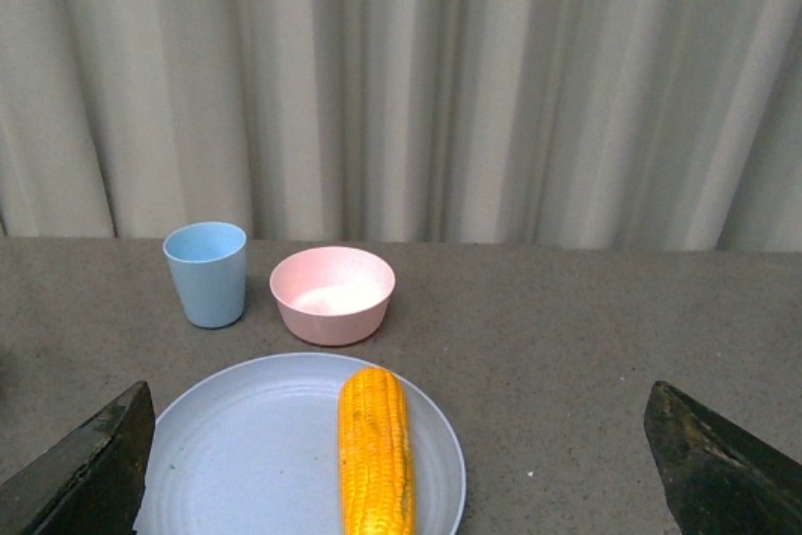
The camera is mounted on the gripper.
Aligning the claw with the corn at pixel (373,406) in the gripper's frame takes 2 cm right and 23 cm down.
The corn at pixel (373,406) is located 33 cm from the end effector's fingertips.
